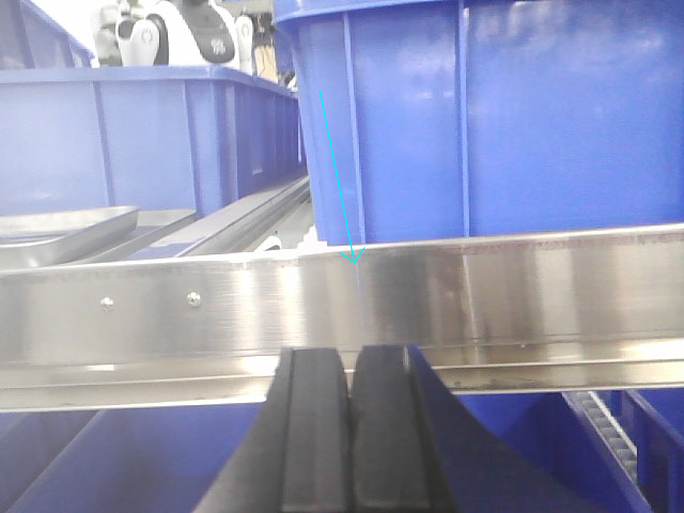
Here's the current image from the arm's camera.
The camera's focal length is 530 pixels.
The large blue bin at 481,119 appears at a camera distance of 12.3 in.
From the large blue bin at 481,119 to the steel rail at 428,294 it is 4.2 in.
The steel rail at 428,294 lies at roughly 11.9 in from the camera.
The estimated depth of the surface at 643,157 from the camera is 12.2 in.
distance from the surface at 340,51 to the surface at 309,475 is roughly 10.8 in
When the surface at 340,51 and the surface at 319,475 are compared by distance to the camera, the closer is the surface at 319,475.
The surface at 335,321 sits 12.1 in from the camera.
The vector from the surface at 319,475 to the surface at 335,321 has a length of 9.2 in.
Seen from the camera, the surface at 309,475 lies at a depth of 2.9 in.
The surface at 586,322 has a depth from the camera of 11.8 in.
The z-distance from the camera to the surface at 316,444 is 3.2 in.
